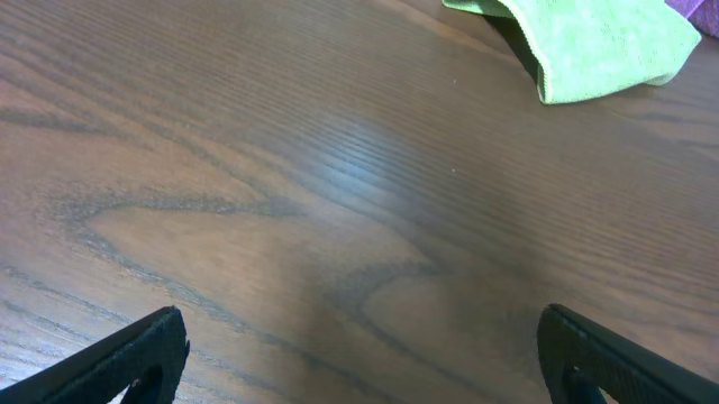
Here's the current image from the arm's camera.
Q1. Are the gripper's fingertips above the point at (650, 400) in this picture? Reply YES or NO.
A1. YES.

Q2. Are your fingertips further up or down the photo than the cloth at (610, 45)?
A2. Down.

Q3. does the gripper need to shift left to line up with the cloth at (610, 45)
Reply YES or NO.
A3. NO.

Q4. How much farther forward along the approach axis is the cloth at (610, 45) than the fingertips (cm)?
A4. 22.4

